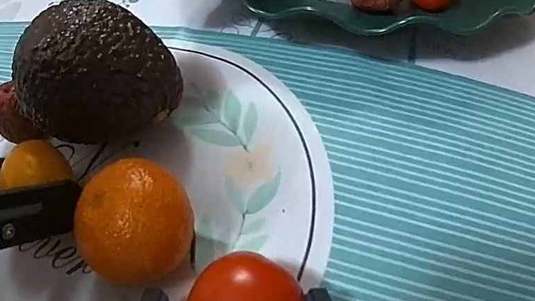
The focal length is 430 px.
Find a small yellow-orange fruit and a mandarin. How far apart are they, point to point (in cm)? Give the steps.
Small yellow-orange fruit: at (33, 161), depth ≈ 14.7 cm
Mandarin: at (134, 222), depth ≈ 12.0 cm
Offset across the image ≈ 5.0 cm
Depth offset = 14.7 - 12.0 = 2.7 cm
Distance = √(offset across the image² + depth offset²) = √(5.0² + 2.7²) = 5.7 cm
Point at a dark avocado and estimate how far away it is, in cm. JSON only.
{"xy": [93, 71], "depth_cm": 14.5}
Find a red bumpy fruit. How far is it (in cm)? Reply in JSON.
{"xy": [8, 113], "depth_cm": 17.6}
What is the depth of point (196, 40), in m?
0.214
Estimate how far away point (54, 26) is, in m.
0.149
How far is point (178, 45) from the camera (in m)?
0.215
